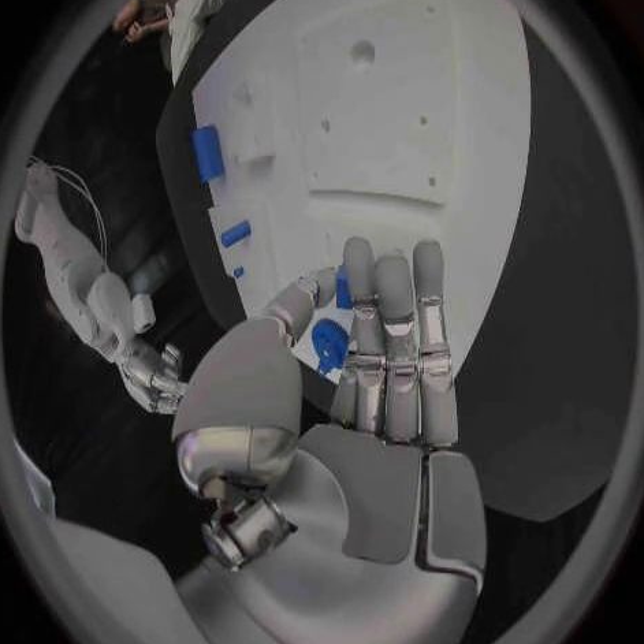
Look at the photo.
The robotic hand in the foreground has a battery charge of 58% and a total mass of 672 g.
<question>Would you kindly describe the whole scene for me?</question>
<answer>A grey and silver robotic hand reaches over a pale, molded surface with several blue pieces on it. Another robotic arm and hand can be seen on the left, and part of a person is visible near the top left. The surroundings are dark, and the view has a rounded, fisheye look.</answer>
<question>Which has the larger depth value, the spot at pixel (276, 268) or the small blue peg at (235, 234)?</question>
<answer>the spot at pixel (276, 268)</answer>
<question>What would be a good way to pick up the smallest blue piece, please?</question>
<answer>Pinch it gently between the thumb and one fingertip so that it doesn't roll or slip away.</answer>
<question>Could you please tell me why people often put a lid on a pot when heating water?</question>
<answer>A lid keeps heat and steam in, so the water boils sooner.</answer>
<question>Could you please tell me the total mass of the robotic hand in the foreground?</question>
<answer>672 g</answer>
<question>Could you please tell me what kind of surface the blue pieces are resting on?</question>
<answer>A white, molded board or tray</answer>
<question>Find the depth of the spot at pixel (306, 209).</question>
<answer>about 15.6 cm</answer>
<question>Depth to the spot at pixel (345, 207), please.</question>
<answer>about 13.9 cm</answer>
